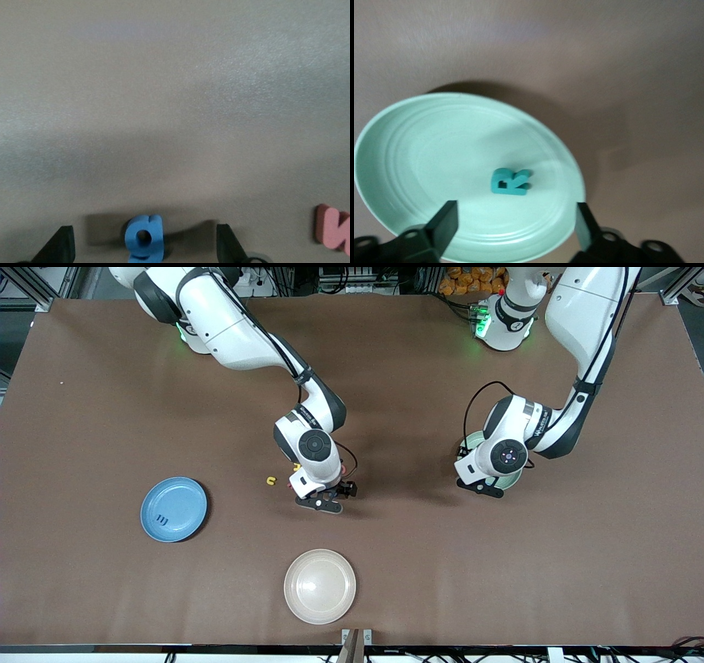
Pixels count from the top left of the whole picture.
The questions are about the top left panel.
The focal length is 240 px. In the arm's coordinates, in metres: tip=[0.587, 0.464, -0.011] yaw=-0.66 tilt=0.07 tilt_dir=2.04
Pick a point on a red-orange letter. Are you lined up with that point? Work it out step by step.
Red-orange letter: pixel (337, 231)
Where the gripper would land: (145, 228)
Gap right in the image ≈ 0.120 m
Gap up in the image ≈ 0.004 m
Image right, in the arm's axes = (cos(yaw), sin(yaw)) = (cos(-0.66), sin(-0.66)) = (0.790, -0.613)
Image up, in the arm's axes = (-sin(yaw), cos(yaw)) = (0.613, 0.790)
Move = gap right × image right + gap up × image up = 0.120 × (0.790, -0.613) + 0.004 × (0.613, 0.790) = (0.097, -0.070) m
New position = tip + move = (0.587, 0.464) + (0.097, -0.070) = (0.684, 0.394) m
Length of the move = √(0.097² + (-0.070)²) = 0.120 m
Lined up (within 0.02 m)? 0.120 ≥ 0.02, so no
